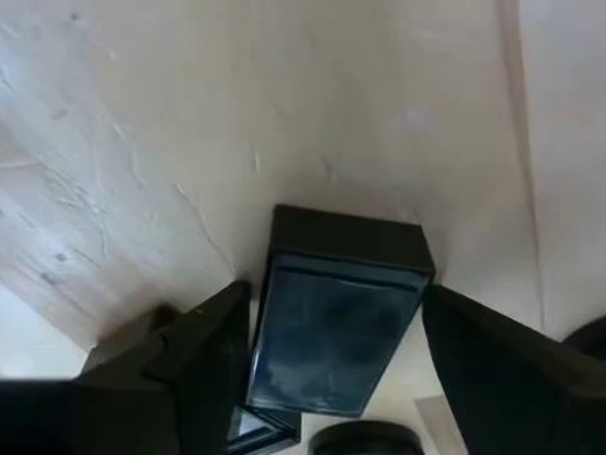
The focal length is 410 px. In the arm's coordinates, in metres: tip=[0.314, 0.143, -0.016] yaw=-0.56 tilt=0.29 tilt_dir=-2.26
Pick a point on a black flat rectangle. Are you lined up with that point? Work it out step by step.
Black flat rectangle: at (335, 321)
Spot straight below the gripper: (338, 300)
Error right in the picture ~ -0.002 m
Error up in the picture ~ 0.011 m, ignoring height (the point only appears below the landing spot because of the viewpoint)
Picture right, in the arm's axes = (cos(yaw), sin(yaw)) = (cos(-0.56), sin(-0.56)) = (0.847, -0.531)
Picture up, in the arm's axes = (-sin(yaw), cos(yaw)) = (0.531, 0.847)
Move = error right * picture right + error up * picture up = -0.002 * (0.847, -0.531) + 0.011 * (0.531, 0.847) = (0.004, 0.010) m
New position = tip + move = (0.314, 0.143) + (0.004, 0.010) = (0.318, 0.153) m
Distance to move = sqrt(0.004**2 + 0.010**2) = 0.011 m
Lined up (within 0.02 m)? 0.011 < 0.02, so yes
